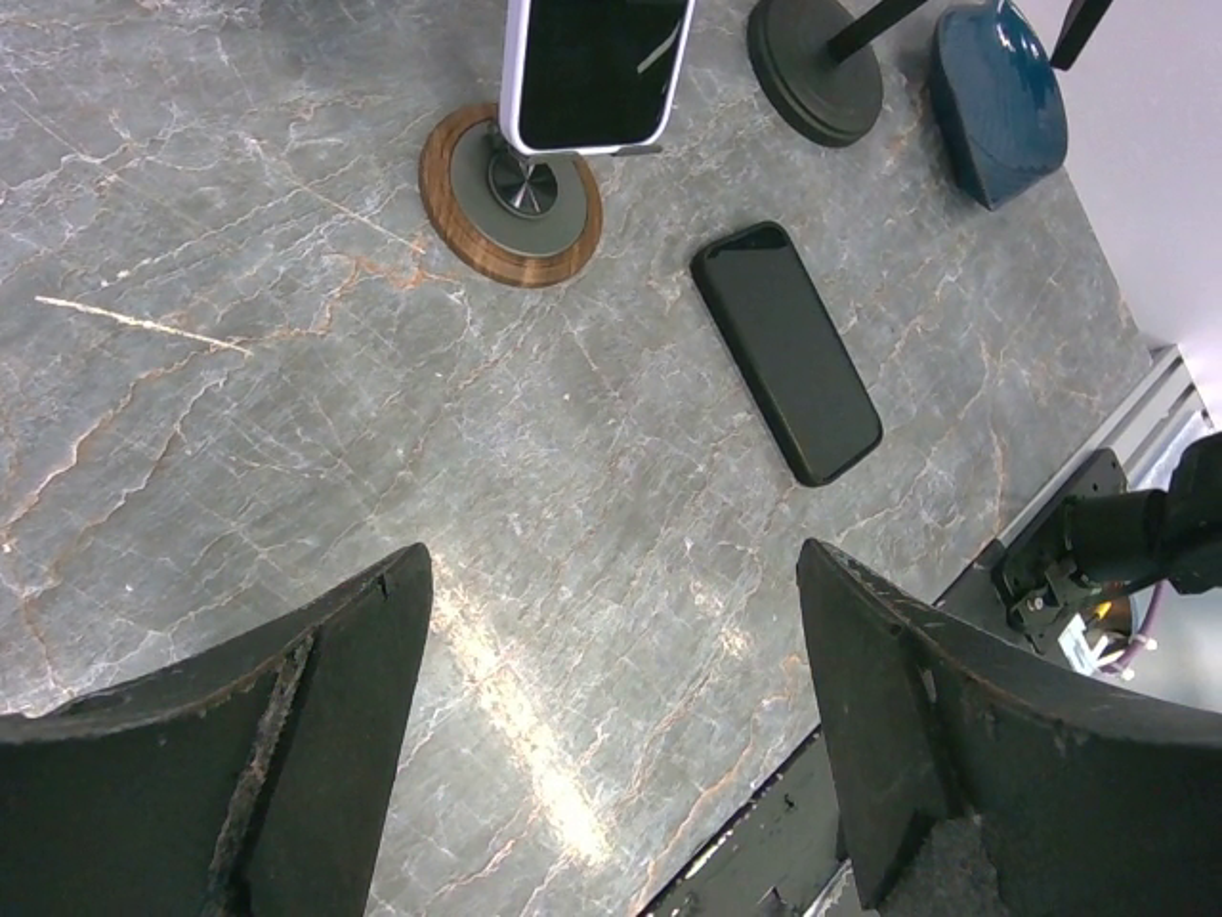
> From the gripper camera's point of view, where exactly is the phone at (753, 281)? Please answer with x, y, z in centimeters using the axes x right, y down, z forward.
(7.4, -10.1, 42.4)
